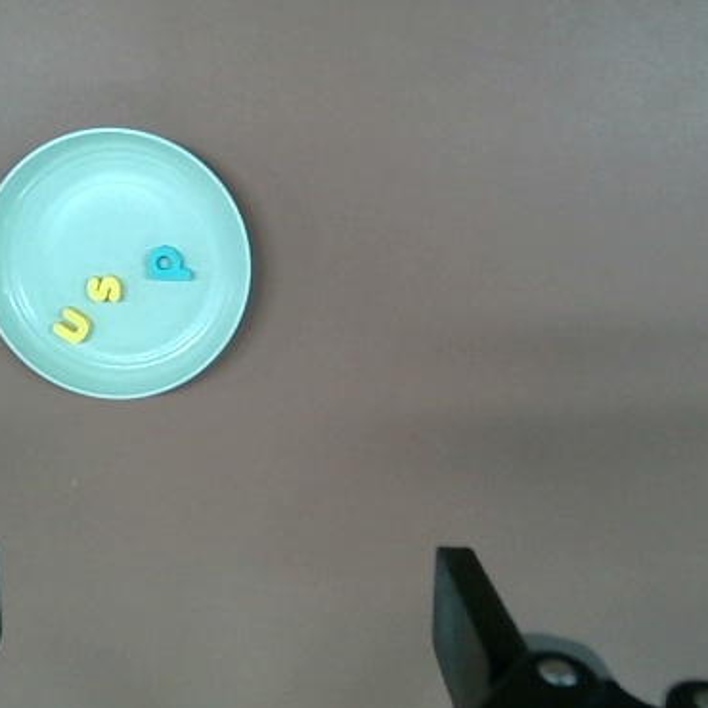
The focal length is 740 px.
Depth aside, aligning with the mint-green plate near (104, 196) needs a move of eleven centimetres left and nine centimetres up.
